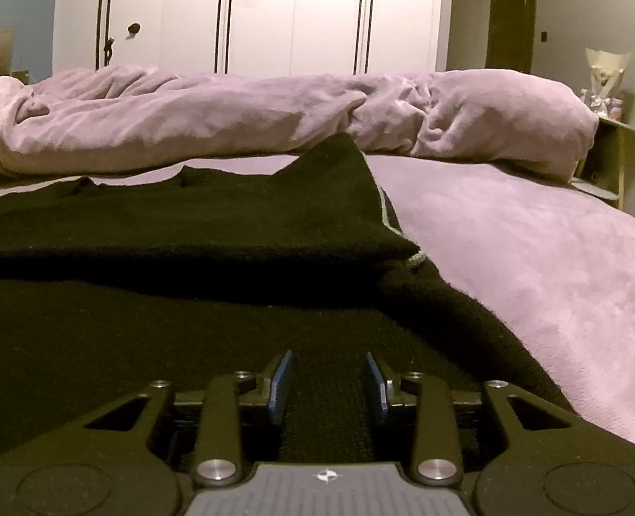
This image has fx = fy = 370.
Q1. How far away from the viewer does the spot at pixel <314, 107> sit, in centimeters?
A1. around 57.1 centimeters

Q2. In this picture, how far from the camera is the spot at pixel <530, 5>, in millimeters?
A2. around 2314 millimeters

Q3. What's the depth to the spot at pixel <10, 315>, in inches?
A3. around 5.7 inches

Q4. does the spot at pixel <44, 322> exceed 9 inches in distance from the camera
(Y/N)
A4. N

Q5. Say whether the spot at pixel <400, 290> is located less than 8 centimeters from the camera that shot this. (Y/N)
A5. N

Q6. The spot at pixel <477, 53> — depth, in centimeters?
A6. around 322.6 centimeters

